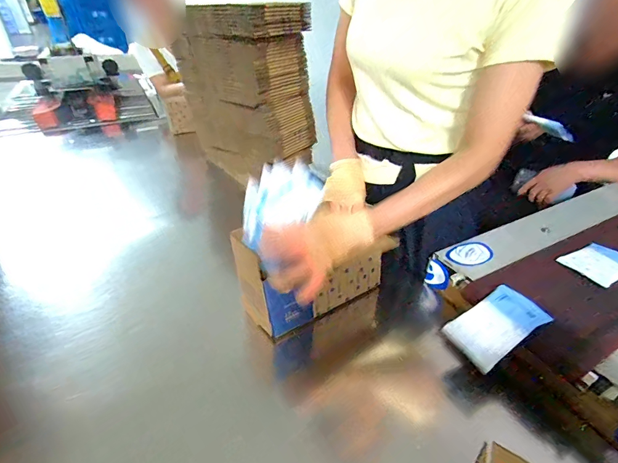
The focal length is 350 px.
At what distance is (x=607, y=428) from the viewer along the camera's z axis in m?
0.454

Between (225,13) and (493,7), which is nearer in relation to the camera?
(493,7)

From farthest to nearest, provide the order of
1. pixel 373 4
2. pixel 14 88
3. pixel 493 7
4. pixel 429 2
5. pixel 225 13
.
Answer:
pixel 14 88, pixel 225 13, pixel 373 4, pixel 429 2, pixel 493 7

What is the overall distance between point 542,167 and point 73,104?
200.7 cm

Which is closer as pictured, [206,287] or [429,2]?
[429,2]

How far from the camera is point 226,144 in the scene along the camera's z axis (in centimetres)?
112.5

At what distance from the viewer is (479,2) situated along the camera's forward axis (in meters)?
0.480

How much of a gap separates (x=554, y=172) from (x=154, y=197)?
203.4 cm

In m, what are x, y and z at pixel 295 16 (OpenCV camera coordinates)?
(-0.032, -0.541, 0.895)

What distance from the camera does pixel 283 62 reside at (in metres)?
0.933

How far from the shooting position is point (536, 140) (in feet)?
3.114

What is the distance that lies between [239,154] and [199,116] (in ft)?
0.517

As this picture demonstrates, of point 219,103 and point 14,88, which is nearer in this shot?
point 219,103

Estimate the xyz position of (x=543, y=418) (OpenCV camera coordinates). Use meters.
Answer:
(0.358, 0.286, 0.521)

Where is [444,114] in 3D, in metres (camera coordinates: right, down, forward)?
(0.225, -0.193, 0.573)

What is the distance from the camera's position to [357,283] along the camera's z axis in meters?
0.672

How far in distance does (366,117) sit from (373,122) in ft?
0.065

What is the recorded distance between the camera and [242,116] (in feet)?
3.368

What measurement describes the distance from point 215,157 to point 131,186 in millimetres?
1204

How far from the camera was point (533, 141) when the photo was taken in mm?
963

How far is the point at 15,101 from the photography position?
6.459 ft

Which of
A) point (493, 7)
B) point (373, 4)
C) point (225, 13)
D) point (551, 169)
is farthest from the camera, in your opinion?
point (551, 169)

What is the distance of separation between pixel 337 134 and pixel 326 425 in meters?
0.759
